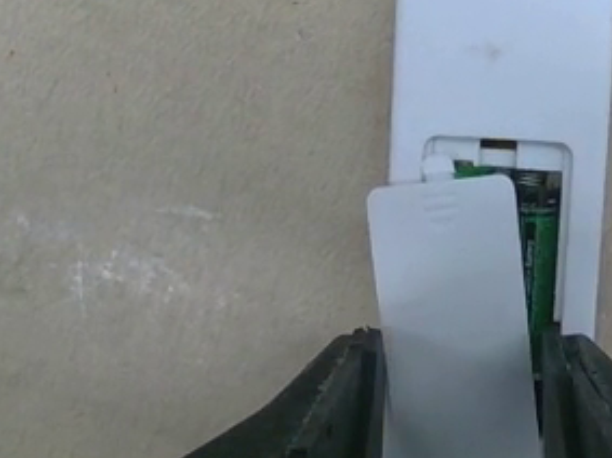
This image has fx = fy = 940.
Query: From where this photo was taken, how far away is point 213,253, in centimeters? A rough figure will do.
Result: It's about 18 cm away.
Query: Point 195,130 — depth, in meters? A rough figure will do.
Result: Looks like 0.18 m.
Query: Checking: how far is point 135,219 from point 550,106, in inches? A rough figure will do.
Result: Roughly 3 in.
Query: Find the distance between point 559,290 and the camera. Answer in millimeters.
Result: Looks like 150 mm.
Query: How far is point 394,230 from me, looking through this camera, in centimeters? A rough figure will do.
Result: Maybe 15 cm.
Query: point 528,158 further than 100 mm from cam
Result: Yes
